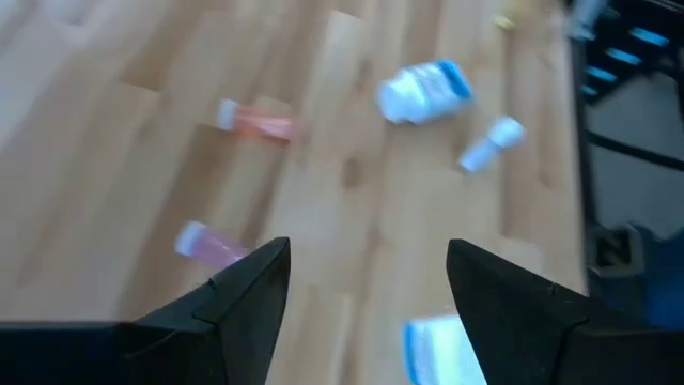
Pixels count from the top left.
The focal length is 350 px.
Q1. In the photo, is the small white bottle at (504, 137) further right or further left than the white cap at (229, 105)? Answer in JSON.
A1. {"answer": "right"}

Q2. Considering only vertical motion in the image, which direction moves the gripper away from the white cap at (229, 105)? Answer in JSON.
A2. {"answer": "down"}

